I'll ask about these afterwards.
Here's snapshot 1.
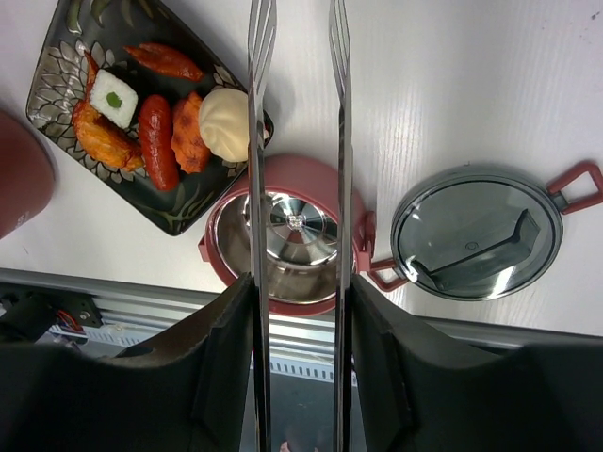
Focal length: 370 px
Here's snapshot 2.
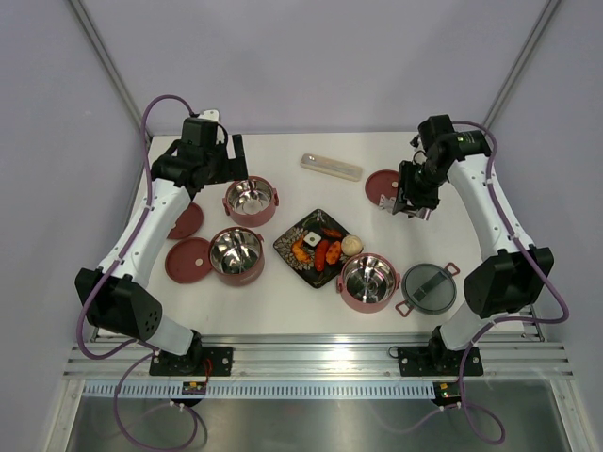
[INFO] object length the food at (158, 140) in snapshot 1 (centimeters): 9
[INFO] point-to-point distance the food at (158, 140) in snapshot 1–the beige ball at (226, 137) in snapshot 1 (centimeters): 9
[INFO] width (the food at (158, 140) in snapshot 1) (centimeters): 3
